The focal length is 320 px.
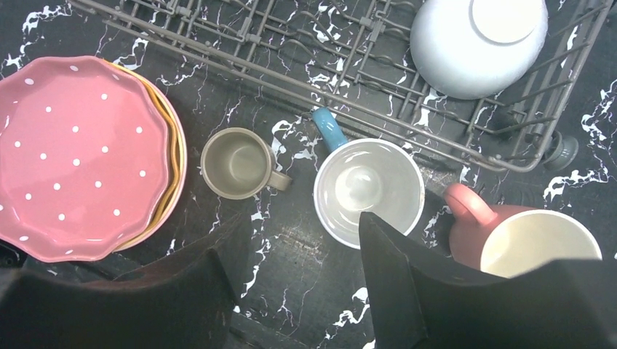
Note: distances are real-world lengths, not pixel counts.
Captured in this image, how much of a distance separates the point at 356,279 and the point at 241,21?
1.004ft

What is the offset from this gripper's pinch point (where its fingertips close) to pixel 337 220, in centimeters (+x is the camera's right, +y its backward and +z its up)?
(3.2, -12.2, -1.9)

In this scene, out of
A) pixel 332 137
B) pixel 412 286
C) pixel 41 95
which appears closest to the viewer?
pixel 412 286

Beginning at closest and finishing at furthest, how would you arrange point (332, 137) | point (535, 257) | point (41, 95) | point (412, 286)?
point (412, 286)
point (332, 137)
point (535, 257)
point (41, 95)

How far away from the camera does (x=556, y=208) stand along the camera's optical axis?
319 mm

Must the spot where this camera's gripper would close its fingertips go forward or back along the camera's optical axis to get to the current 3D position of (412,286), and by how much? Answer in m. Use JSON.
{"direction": "back", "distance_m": 0.074}

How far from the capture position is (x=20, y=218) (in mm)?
307

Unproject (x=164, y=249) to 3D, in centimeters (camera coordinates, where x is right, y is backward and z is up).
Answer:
(-16.4, -35.4, -8.0)

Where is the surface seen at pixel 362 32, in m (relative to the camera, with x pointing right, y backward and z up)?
(0.056, -0.329, 0.152)

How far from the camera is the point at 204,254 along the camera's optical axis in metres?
0.09

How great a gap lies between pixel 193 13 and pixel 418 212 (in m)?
0.32

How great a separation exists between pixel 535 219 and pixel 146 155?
345mm

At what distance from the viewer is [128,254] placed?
35.8 cm

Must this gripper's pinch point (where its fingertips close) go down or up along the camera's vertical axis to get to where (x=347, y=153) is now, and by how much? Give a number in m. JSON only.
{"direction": "up", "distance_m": 0.038}

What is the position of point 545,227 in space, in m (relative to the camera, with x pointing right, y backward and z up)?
(0.184, -0.244, -0.039)

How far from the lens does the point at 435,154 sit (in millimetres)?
329

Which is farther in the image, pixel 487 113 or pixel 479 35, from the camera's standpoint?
pixel 487 113

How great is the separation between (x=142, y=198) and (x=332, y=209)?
0.18m

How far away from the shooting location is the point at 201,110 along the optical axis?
348 mm

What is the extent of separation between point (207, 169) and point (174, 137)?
49mm

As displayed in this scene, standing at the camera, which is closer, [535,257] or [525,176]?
[535,257]

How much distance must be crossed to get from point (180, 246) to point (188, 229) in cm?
2.1

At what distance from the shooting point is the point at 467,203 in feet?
0.80

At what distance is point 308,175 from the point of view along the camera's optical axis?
1.113 ft

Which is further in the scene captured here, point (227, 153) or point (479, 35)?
point (227, 153)

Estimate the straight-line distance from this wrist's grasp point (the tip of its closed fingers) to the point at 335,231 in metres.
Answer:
0.10

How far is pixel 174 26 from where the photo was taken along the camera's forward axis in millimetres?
349
